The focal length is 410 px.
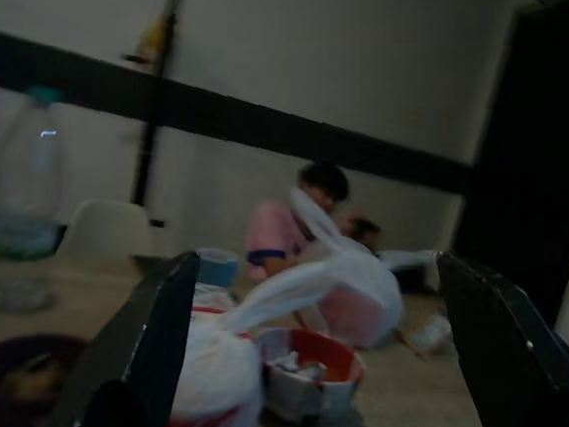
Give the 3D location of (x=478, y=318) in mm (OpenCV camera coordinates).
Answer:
(41, 22, 84)

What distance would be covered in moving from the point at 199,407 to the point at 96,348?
7.89 inches

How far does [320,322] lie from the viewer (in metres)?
0.62

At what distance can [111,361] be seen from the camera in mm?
65

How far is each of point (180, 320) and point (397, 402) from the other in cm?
45.6

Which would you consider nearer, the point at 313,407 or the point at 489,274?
the point at 489,274

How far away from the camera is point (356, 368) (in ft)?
1.38

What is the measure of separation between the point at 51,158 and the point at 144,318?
466 mm

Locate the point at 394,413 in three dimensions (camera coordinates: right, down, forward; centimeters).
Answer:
(12.2, 22.3, 44.3)

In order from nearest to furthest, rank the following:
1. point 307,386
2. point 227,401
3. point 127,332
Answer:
point 127,332 < point 227,401 < point 307,386

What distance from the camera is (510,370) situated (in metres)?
0.07

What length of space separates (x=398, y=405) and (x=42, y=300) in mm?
446

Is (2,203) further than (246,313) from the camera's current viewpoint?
Yes

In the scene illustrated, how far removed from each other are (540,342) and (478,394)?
0.02 m

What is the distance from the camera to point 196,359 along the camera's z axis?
10.34 inches

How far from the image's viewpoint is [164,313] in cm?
7.9

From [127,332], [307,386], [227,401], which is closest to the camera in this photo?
[127,332]

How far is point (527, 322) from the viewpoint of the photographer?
0.07 m

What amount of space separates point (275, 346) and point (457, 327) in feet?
1.22

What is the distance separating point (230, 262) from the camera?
2.190ft

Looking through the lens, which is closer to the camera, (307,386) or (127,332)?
(127,332)

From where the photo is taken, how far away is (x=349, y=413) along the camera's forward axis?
1.387 ft

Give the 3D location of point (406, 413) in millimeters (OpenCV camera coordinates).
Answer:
(138, 226, 449)
